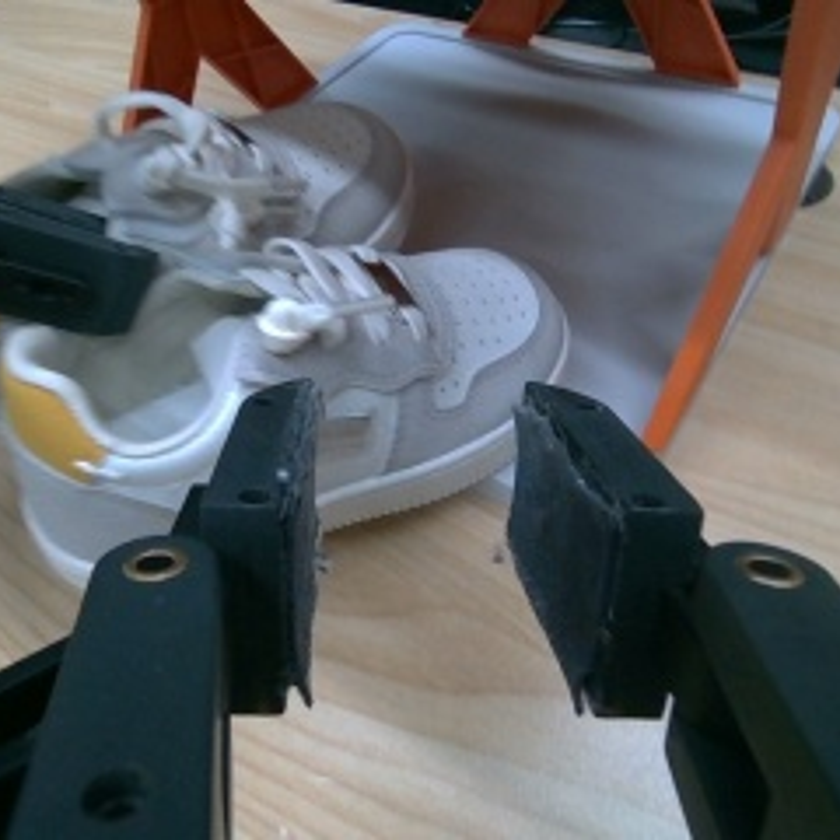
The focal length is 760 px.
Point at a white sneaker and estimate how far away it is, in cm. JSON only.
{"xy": [421, 334], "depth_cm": 19.5}
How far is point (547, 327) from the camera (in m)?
0.22
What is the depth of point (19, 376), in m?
0.17
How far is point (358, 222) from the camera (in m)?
0.23
